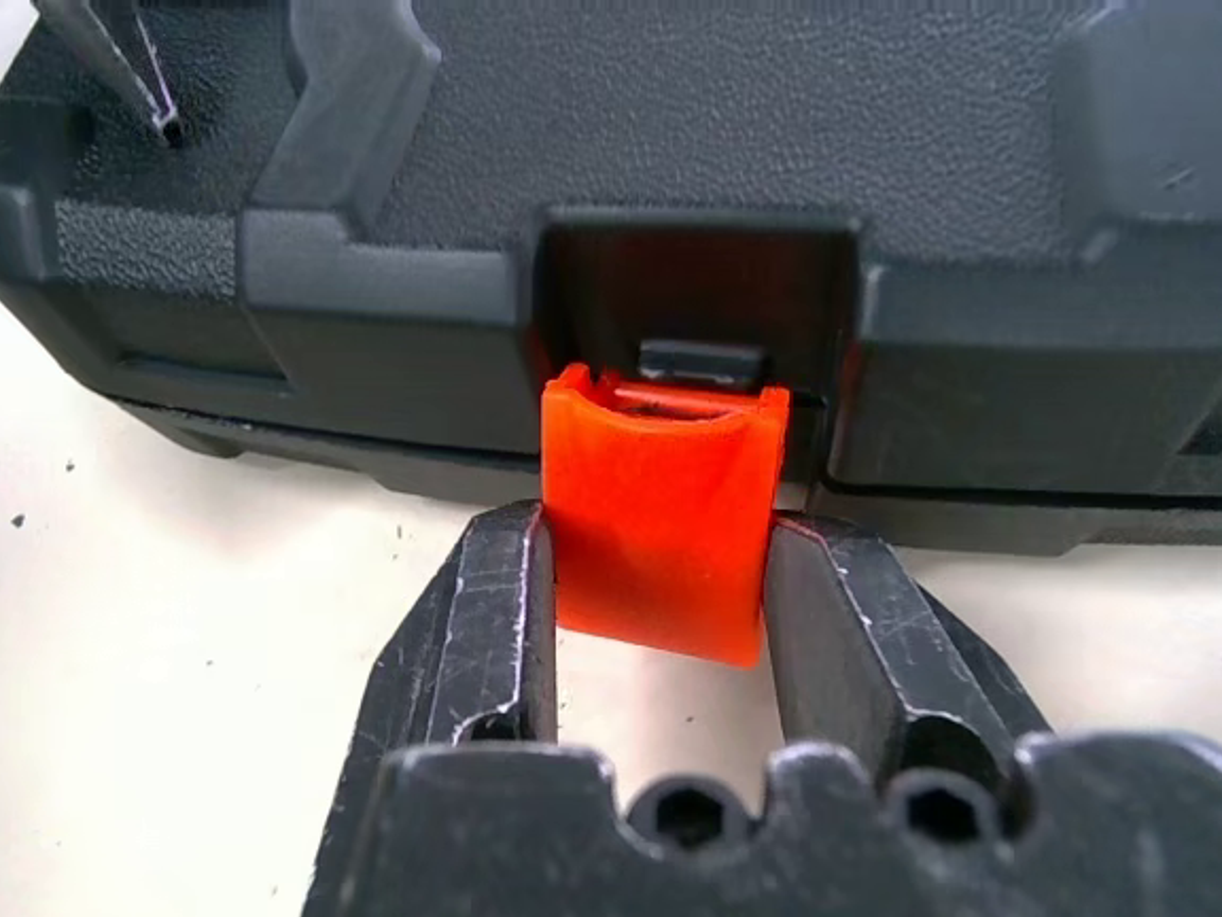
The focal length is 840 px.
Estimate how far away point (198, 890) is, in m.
0.14
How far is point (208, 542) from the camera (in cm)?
16.5
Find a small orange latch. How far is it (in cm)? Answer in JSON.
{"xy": [660, 476], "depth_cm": 9.6}
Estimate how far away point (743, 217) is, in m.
0.09
